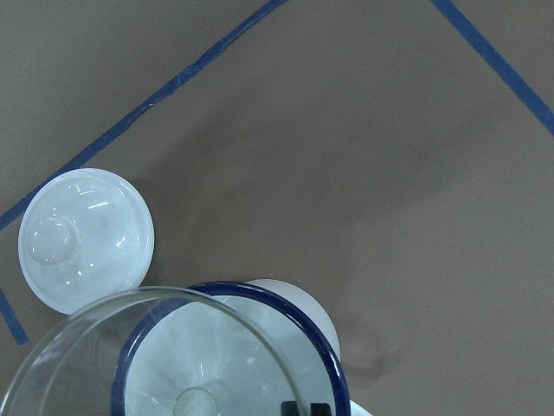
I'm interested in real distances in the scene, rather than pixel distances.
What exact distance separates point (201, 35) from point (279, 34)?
60mm

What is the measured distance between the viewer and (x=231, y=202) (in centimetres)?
28.8

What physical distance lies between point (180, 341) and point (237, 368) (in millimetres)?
28

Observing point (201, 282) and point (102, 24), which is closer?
point (201, 282)

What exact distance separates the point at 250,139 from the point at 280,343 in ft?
0.52

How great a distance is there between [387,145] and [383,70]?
0.05m

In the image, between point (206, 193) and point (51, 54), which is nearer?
point (206, 193)

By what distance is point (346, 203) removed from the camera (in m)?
0.27

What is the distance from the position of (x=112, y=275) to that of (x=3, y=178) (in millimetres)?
133

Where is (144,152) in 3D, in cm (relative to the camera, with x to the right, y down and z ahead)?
(-10.1, -4.4, 30.4)

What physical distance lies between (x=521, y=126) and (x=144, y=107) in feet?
0.86

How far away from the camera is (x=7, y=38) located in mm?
335

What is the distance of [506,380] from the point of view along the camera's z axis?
0.25m

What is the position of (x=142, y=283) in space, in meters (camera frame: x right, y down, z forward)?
(-0.099, 0.054, 0.295)

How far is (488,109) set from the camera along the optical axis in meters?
0.26

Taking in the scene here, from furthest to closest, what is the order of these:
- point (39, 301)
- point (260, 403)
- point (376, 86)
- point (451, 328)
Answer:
point (39, 301) → point (376, 86) → point (451, 328) → point (260, 403)

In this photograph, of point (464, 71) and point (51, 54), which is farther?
point (51, 54)

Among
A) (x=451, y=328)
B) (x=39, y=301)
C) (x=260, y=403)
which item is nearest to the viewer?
(x=260, y=403)

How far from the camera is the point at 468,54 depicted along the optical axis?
0.881ft

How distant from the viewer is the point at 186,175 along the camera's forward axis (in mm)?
296

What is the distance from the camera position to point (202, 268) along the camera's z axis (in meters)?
0.29

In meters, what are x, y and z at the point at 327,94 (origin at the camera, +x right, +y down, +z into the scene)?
(0.035, -0.082, 0.283)

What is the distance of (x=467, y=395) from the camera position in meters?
0.25
